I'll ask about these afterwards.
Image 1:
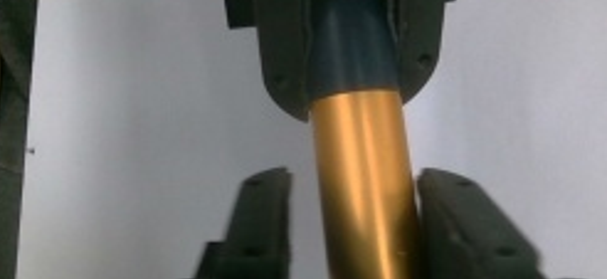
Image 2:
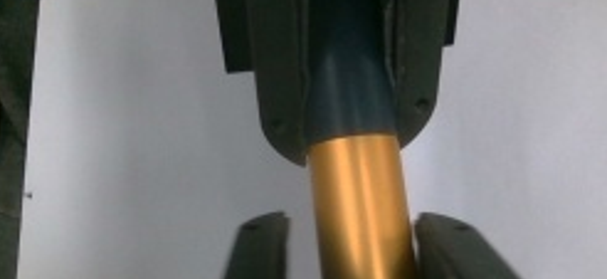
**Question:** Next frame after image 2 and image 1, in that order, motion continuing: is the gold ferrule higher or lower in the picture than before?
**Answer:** higher

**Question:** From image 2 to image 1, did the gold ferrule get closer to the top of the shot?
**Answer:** yes

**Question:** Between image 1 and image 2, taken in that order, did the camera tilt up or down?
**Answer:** up

